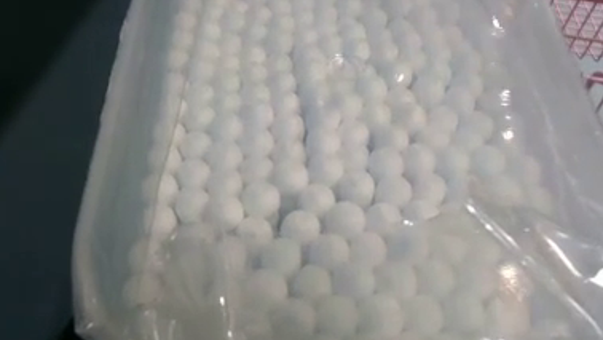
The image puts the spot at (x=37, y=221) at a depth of 14.8 centimetres.
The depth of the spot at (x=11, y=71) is 18.7 centimetres.
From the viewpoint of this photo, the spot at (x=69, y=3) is 21.3 centimetres away.
